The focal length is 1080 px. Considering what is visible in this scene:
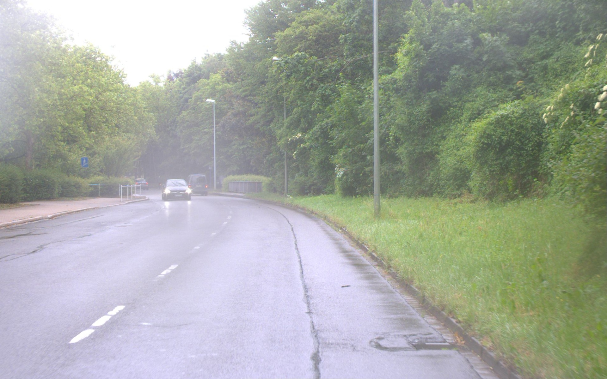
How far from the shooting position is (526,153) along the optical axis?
2839cm

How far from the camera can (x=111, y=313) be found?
12.0 meters

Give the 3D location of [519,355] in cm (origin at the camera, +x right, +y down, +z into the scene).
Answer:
(164, 127, 814)

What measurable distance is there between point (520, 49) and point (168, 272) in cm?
2669

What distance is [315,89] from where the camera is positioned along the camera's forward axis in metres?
64.6

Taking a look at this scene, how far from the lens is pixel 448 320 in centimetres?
1165

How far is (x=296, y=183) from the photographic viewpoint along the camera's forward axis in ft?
218

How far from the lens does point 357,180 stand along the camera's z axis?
51677 millimetres

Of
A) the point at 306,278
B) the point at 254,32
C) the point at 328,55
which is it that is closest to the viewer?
the point at 306,278

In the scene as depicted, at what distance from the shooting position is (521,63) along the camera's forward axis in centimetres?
3948

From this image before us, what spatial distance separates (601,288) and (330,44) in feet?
182

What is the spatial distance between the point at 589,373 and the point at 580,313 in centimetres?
270

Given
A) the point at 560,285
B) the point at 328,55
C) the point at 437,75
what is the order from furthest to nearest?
the point at 328,55
the point at 437,75
the point at 560,285

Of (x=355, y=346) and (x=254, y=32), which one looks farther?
(x=254, y=32)

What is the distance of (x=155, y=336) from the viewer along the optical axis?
10415mm

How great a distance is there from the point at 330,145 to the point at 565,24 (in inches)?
839

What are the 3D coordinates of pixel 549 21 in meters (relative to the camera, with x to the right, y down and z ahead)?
(9.46, -6.24, 41.35)

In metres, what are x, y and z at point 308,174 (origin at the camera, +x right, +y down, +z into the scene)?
(0.42, -0.66, 64.88)

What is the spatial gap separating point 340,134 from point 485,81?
10.8 m

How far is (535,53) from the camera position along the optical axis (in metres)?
40.4

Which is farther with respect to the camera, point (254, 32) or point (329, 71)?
point (254, 32)

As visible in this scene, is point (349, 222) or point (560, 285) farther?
point (349, 222)

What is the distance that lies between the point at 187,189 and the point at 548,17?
1464 inches
